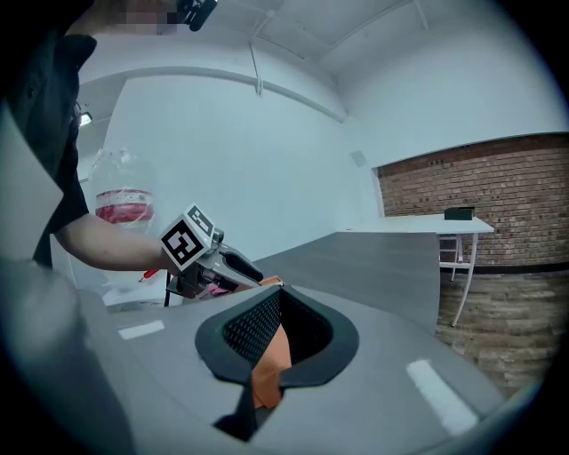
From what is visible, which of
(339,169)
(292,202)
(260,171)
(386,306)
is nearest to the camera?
(386,306)

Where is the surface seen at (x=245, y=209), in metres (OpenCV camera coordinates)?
(-0.223, -0.065, 0.733)

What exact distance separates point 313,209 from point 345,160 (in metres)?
0.765

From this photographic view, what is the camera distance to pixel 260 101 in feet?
2.598

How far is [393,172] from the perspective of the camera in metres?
1.274

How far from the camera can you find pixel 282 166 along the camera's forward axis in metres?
0.871

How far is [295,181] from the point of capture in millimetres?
926

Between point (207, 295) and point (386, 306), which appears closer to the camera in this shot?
point (386, 306)

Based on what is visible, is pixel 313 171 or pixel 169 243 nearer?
pixel 169 243

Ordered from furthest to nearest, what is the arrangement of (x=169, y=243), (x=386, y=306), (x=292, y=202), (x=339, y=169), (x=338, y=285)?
1. (x=339, y=169)
2. (x=292, y=202)
3. (x=338, y=285)
4. (x=386, y=306)
5. (x=169, y=243)

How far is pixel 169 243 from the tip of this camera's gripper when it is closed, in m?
0.169

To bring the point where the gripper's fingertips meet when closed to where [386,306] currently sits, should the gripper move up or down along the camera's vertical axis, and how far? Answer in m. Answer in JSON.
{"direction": "down", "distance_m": 0.143}

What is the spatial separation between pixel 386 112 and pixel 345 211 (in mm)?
1256

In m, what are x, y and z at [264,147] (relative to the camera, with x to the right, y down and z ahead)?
(-0.137, -0.473, 0.806)

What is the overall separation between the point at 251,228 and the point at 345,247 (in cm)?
53.8

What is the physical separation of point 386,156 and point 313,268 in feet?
4.954

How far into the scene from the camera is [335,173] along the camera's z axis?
118.8cm

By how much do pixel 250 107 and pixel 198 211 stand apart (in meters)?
0.948

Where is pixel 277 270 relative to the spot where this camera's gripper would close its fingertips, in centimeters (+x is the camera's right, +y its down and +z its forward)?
(-2.8, 16.7, 46.7)

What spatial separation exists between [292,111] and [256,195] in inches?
32.53

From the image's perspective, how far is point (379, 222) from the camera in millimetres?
1134

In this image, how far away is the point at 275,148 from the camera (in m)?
0.847

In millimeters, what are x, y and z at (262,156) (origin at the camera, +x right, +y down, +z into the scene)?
(-145, -404, 797)

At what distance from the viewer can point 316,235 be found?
3.339ft

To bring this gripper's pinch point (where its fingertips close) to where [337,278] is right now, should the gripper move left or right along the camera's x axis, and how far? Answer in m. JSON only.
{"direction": "right", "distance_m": 0.182}

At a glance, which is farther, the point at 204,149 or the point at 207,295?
the point at 204,149

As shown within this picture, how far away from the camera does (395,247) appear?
52.7 centimetres
